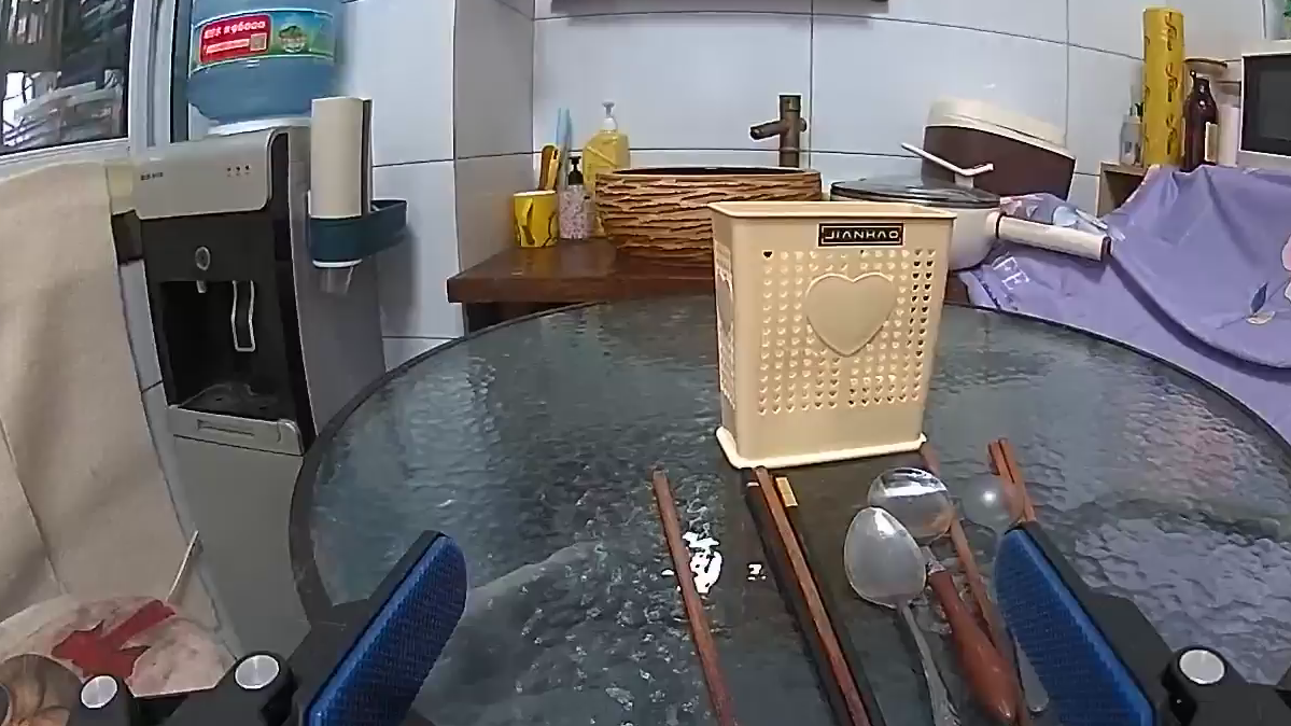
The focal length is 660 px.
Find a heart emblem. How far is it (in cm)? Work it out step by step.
Pixel: (829, 332)
Edges: (849, 276), (851, 356)
Size in the image = sqrt((851 - 849)^2 + (356 - 276)^2) = 80 px
Physical size ≈ 4.8 cm
Depth = focal length * physical size / size in the image = 660 * 4.8 / 80 = 39.6 cm
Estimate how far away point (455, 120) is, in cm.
96.2
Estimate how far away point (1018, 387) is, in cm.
54.4
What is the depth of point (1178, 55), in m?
1.075
